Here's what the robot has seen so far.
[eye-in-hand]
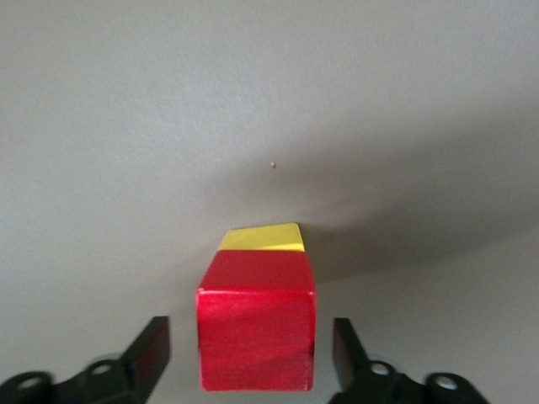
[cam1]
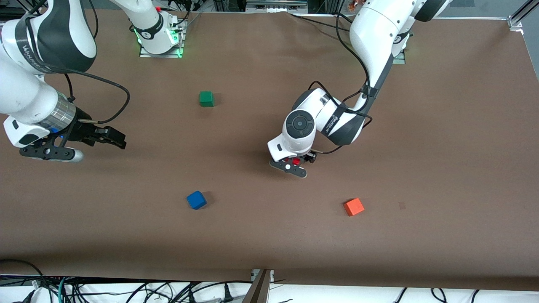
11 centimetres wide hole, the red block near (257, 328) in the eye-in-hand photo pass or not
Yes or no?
yes
